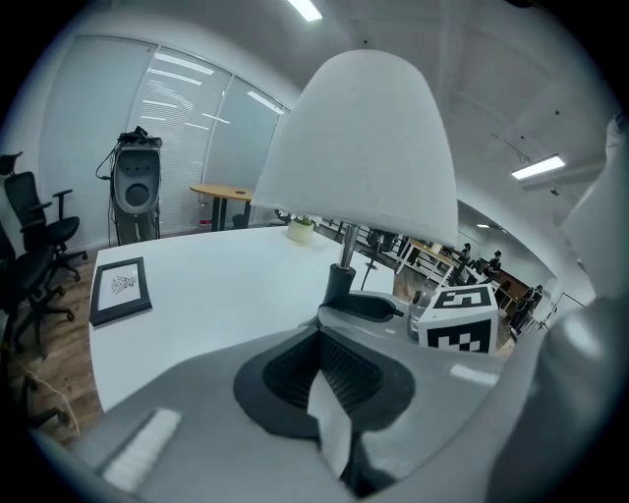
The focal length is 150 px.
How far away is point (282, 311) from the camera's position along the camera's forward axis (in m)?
0.27

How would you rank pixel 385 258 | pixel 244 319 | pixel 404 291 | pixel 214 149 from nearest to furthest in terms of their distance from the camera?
pixel 244 319, pixel 214 149, pixel 404 291, pixel 385 258

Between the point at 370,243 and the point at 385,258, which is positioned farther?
the point at 385,258

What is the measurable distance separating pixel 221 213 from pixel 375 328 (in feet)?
7.16

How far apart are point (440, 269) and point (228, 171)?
4734mm

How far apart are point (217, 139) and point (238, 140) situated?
327mm

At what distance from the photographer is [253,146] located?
1.99 meters

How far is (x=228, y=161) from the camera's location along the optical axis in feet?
5.91

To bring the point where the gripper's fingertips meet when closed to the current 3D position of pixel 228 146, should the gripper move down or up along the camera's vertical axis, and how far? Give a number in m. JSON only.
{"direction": "up", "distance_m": 1.580}

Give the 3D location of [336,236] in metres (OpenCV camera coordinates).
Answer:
(0.509, -0.407, 3.549)

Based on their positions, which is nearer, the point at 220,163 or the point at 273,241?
the point at 273,241

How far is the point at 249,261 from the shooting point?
37.3 centimetres

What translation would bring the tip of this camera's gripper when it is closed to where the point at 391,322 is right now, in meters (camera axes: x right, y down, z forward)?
(0.073, 0.021, 0.030)

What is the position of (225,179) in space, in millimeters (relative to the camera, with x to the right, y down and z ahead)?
(-1354, -1114, 1904)

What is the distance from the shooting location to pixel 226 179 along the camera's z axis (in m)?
1.92

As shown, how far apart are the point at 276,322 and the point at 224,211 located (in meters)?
2.05

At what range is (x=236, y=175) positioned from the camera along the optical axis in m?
2.02

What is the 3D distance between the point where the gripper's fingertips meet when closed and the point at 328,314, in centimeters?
6.0

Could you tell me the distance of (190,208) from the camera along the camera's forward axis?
5.420 feet

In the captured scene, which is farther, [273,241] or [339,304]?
[273,241]

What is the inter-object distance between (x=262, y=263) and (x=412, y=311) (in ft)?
1.16

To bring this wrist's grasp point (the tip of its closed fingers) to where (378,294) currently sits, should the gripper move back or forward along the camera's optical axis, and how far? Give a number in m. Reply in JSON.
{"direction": "forward", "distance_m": 0.096}

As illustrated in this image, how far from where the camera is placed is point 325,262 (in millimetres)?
524

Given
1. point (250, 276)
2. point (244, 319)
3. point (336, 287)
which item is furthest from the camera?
point (250, 276)

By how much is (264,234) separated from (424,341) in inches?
23.01

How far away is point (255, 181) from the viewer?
7.737 ft

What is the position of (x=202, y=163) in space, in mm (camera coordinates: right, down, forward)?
(-1501, -1198, 1522)
